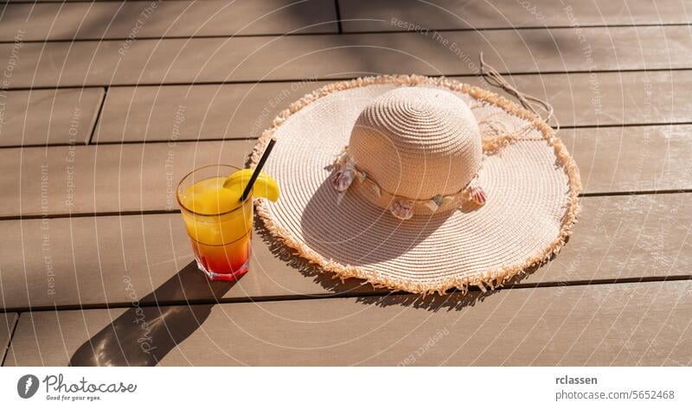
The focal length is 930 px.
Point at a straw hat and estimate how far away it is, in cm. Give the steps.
Pixel: (417, 184)
Opposite edges: (251, 161), (575, 200)
Size in the image = √((575 − 251)² + (200 − 161)²) = 326 px
True size ≈ 43.1 cm
Distance = focal length × true size / size in the image = 930 × 43.1 / 326 = 123.0 cm
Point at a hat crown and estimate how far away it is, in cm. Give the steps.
Pixel: (418, 142)
Opposite edges: (352, 133), (480, 150)
Size in the image = √((480 − 352)² + (150 − 133)²) = 129 px
True size ≈ 16.7 cm
Distance = focal length × true size / size in the image = 930 × 16.7 / 129 = 120.4 cm
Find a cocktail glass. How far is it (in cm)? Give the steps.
Pixel: (216, 226)
Opposite edges: (200, 168), (233, 279)
Size in the image = √((233 − 200)² + (279 − 168)²) = 116 px
True size ≈ 14.1 cm
Distance = focal length × true size / size in the image = 930 × 14.1 / 116 = 113.0 cm
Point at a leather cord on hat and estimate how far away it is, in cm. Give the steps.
Pixel: (515, 92)
Opposite edges: (480, 61), (559, 123)
Size in the image = √((559 − 480)² + (123 − 61)²) = 100 px
True size ≈ 15.6 cm
Distance = focal length × true size / size in the image = 930 × 15.6 / 100 = 145.1 cm
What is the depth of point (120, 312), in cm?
113.9
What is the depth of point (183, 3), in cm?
166.0
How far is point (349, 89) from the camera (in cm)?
144.1
